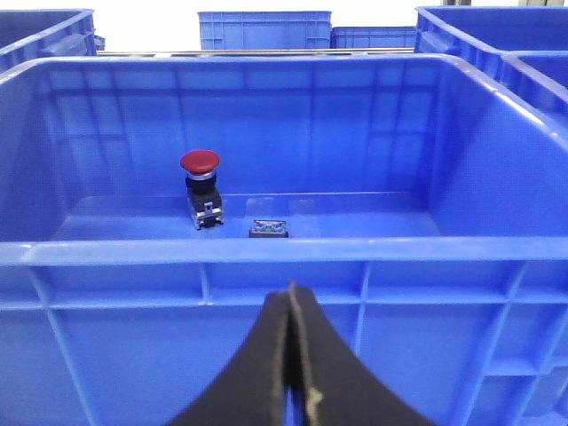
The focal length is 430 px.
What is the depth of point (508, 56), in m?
0.412
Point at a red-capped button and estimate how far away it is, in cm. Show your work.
Pixel: (200, 161)
Opposite edges: (180, 162), (219, 162)
Span in the image = 219 - 180 = 39 px
Real span ~ 3.7 cm
Distance = focal length * real span / span in the image = 430 * 3.7 / 39 = 40.8 cm
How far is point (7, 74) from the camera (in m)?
0.376
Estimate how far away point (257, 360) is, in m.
0.080
